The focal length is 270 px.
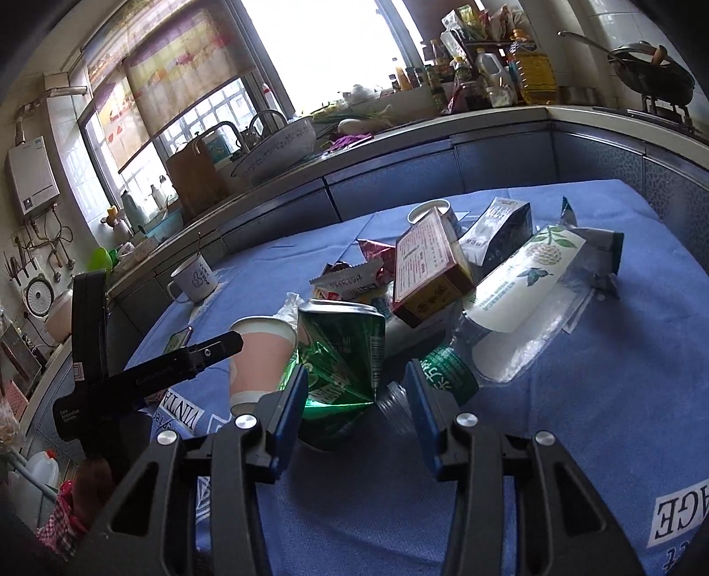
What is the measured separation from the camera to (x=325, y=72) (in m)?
0.965

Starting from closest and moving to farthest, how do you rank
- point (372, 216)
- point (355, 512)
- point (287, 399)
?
point (287, 399) → point (355, 512) → point (372, 216)

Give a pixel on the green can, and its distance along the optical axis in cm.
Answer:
[340,354], 17.6 cm

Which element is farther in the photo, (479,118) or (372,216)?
(479,118)

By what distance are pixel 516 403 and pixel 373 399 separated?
0.101m

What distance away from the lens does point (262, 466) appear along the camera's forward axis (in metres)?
0.063

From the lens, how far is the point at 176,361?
14.3 centimetres

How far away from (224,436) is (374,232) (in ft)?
1.359

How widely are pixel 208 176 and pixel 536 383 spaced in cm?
142.8

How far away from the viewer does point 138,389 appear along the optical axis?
0.120 m

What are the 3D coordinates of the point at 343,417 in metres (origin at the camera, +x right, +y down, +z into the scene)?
(-0.009, 0.071, 0.158)

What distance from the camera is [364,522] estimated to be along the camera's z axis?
137 mm

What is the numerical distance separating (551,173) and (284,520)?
1.046 meters

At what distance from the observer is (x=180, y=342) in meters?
0.421

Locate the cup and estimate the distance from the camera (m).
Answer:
[261, 354], 0.221 m

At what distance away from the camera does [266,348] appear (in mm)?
226

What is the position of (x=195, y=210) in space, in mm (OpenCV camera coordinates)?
(-842, -479, 1173)

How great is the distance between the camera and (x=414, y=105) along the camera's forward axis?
956 millimetres

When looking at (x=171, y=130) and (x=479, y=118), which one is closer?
(x=479, y=118)

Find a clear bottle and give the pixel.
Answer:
(487, 346)
